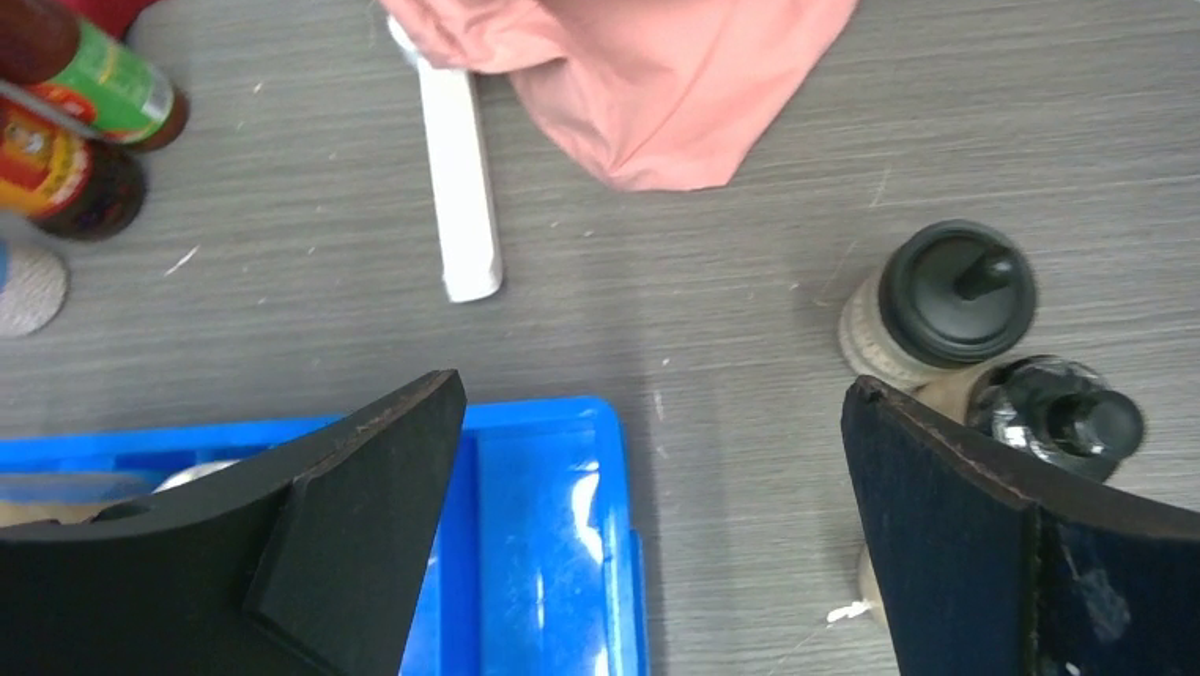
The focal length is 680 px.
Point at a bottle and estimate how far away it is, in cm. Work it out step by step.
Location: (66, 62)
Edge pixels: (58, 106), (102, 31)
Span in pixels = √((102 − 58)² + (106 − 31)²) = 87 px
Real span ≈ 4.8 cm
Depth = focal length × real span ÷ span in pixels = 680 × 4.8 ÷ 87 = 37.5 cm
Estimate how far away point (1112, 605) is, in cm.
6.1
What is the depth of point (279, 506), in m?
0.081
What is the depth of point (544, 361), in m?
0.398
